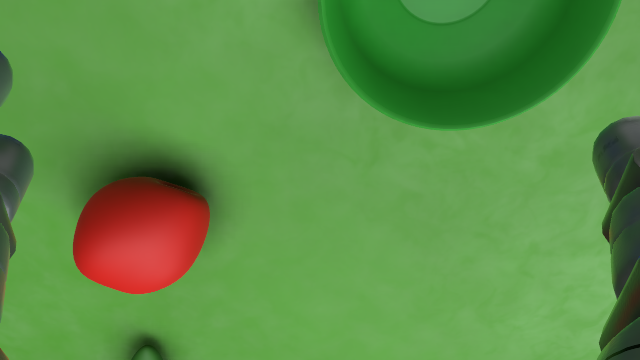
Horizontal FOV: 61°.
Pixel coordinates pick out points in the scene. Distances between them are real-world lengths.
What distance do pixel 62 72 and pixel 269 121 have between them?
18.0 centimetres

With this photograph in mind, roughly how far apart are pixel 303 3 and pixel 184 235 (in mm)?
216

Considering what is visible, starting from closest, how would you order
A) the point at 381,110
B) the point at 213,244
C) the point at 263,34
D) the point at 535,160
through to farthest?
the point at 381,110
the point at 263,34
the point at 535,160
the point at 213,244

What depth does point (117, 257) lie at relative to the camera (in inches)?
17.61

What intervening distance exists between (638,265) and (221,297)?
1.870 ft

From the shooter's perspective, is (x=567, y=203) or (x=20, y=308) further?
(x=20, y=308)

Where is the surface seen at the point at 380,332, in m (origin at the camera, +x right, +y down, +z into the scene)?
(0.072, 0.182, 0.652)

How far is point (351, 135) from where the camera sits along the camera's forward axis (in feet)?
1.653

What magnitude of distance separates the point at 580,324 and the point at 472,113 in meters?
0.376

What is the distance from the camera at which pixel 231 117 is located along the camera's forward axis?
49.2 centimetres

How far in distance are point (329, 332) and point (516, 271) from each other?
0.226m

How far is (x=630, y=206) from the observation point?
0.101m

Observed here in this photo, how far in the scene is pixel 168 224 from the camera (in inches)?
17.98

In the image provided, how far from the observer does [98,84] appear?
47.3 cm

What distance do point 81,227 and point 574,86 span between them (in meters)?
0.440

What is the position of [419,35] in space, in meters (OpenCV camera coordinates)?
(0.080, -0.116, 0.439)

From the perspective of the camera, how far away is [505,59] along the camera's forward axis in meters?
0.431

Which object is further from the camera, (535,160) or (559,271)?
(559,271)

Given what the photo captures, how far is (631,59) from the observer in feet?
1.531

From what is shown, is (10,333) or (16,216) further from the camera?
(10,333)

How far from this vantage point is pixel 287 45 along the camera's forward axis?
45.6 centimetres

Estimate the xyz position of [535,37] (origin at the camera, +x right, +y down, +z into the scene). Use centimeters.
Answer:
(16.5, -10.9, 41.9)

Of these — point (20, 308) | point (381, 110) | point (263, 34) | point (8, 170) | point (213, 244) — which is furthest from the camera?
point (20, 308)
